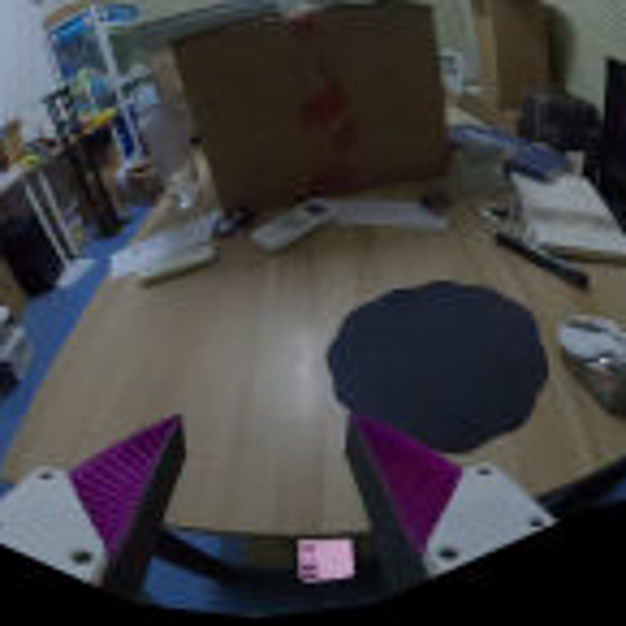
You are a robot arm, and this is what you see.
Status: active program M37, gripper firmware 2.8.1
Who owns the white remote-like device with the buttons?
I can't tell who owns it from a photo.
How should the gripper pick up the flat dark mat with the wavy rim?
Pinch it by its edge, since it lies flat and there's little to grab in the middle.
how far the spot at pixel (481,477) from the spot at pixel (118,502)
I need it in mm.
107 mm
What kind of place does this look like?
It looks like a cluttered indoor workspace or lab with a blue floor.
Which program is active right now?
The active program is M37.
